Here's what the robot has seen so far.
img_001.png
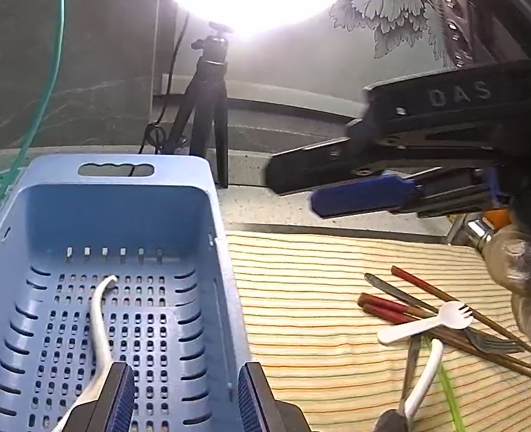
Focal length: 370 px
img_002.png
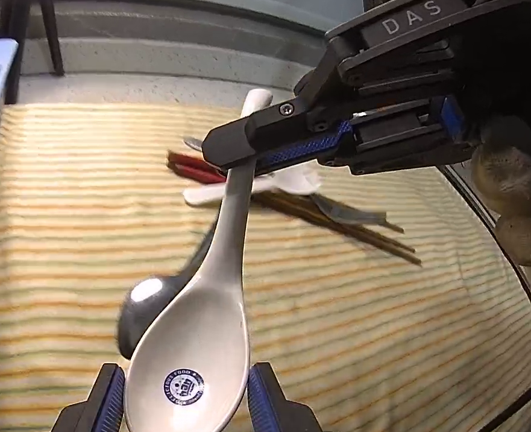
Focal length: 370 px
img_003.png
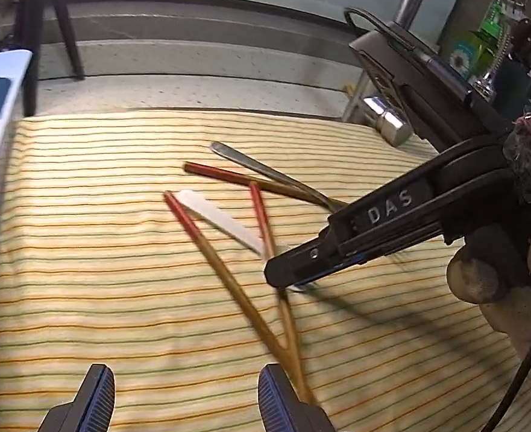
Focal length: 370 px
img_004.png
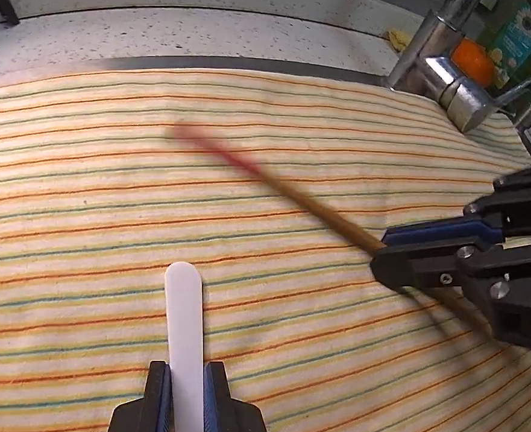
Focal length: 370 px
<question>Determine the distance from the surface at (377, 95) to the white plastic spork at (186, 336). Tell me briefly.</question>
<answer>Roughly 21.2 centimetres.</answer>
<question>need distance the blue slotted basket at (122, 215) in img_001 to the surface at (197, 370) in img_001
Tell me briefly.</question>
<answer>Close to 15.8 centimetres.</answer>
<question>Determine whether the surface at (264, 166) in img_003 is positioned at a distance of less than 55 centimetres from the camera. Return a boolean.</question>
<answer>true</answer>
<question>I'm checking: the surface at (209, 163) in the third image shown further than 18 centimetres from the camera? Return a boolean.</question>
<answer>true</answer>
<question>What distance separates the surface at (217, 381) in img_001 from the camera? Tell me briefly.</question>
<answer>Depth: 21.0 centimetres.</answer>
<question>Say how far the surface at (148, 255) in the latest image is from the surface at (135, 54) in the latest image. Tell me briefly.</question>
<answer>approx 19.7 centimetres</answer>
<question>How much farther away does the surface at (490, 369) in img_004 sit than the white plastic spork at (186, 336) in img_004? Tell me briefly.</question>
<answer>That's about 3.8 centimetres.</answer>
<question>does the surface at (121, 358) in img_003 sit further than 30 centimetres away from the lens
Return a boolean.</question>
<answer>false</answer>
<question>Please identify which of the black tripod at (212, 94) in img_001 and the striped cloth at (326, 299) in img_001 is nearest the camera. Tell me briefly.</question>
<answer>Looks like the striped cloth.</answer>
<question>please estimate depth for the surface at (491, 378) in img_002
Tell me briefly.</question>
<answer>It's roughly 26.9 centimetres from the lens.</answer>
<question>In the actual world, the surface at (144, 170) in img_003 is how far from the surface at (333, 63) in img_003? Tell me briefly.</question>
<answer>About 41.5 centimetres apart.</answer>
